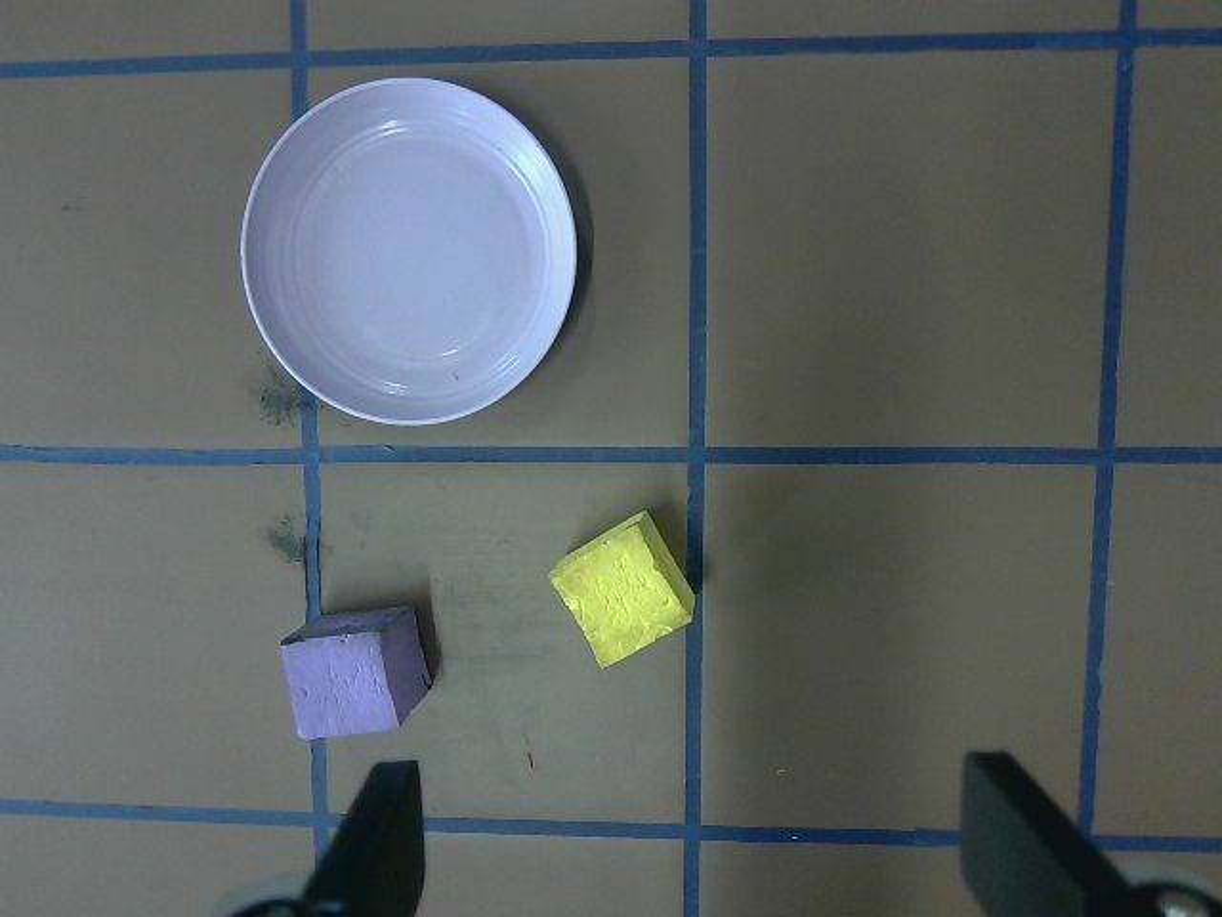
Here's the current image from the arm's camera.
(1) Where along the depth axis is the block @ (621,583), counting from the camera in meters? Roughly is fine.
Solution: 0.49 m
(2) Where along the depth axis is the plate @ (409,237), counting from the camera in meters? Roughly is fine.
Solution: 0.53 m
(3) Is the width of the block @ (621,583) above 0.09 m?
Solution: No
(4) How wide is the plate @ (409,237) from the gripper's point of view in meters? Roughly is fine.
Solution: 0.20 m
